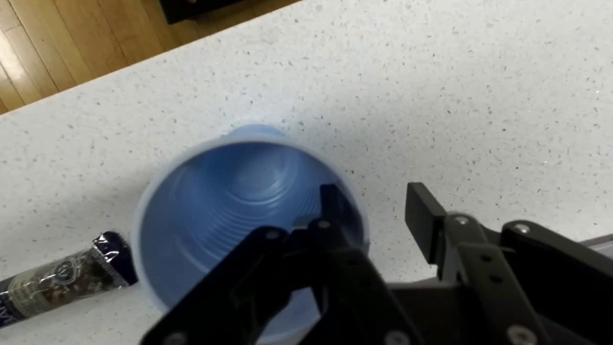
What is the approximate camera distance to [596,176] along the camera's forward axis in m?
0.263

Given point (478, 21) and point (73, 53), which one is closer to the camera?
point (478, 21)

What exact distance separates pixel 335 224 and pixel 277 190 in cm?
12.5

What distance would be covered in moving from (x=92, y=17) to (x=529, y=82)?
1.152 metres

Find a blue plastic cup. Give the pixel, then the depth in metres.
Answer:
(258, 182), 0.245 metres

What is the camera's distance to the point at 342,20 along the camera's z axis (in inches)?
8.93

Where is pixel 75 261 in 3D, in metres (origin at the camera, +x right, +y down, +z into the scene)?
(-0.172, 0.068, 0.257)

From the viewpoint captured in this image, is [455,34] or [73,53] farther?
[73,53]

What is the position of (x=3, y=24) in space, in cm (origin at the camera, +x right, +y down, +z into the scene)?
(-88.7, -41.6, 101.1)

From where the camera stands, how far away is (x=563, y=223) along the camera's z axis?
274 mm

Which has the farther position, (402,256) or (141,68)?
(402,256)

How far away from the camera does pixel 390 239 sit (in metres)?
0.274

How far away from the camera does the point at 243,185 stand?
0.242m

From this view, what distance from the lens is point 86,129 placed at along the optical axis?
0.243m

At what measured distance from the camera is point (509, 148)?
25.5 centimetres

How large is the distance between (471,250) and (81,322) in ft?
1.047

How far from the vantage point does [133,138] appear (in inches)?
9.67

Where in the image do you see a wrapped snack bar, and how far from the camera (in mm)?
(62, 280), 256 mm

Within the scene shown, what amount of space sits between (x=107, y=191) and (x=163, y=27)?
916 mm
